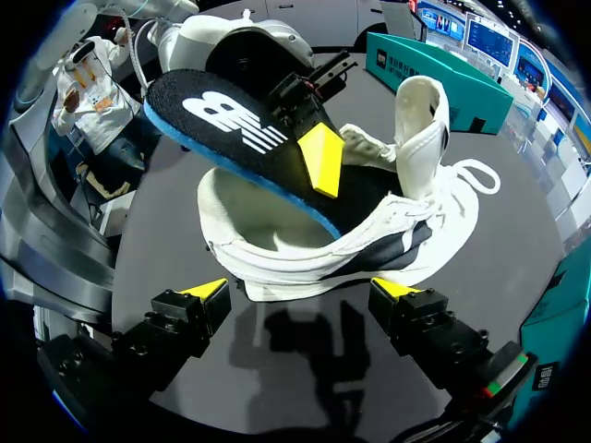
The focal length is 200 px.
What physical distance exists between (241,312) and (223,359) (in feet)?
0.197

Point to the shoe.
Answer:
[369, 245]

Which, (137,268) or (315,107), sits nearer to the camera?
(315,107)

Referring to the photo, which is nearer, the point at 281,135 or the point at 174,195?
the point at 281,135

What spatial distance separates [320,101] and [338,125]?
19.8 centimetres

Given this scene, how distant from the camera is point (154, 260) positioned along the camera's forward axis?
214mm

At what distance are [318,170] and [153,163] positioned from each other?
1.345 ft

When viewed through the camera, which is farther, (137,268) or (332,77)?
(137,268)

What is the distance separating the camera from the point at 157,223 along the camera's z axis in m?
0.247

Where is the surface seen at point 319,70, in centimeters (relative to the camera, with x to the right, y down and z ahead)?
(1.6, -11.3, 12.6)

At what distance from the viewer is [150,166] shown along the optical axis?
0.328 meters

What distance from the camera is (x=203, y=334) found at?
0.068 m

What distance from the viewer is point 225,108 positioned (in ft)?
0.264

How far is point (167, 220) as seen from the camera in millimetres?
248

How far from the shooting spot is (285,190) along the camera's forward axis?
0.087m

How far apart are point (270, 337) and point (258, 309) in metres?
0.032

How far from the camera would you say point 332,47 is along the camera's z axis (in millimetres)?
1734

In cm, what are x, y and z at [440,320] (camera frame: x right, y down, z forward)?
(5.8, 4.5, 5.6)
